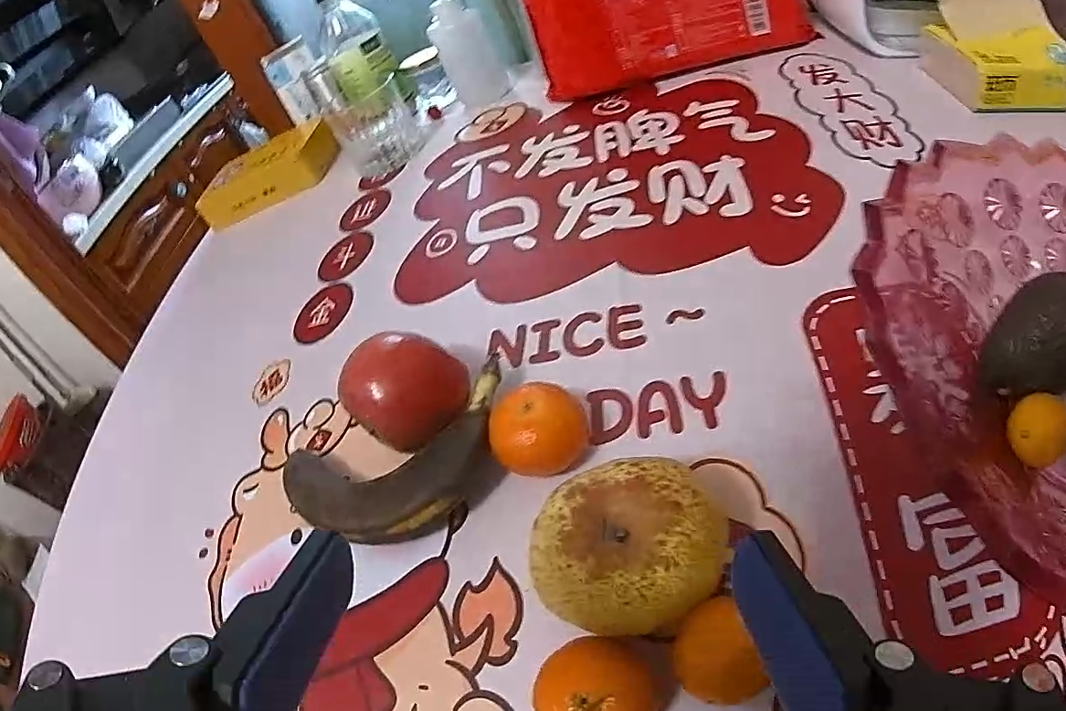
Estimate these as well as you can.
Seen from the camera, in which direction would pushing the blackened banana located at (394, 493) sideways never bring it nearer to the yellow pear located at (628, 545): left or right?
left
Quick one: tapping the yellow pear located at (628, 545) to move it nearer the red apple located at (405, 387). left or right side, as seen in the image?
right
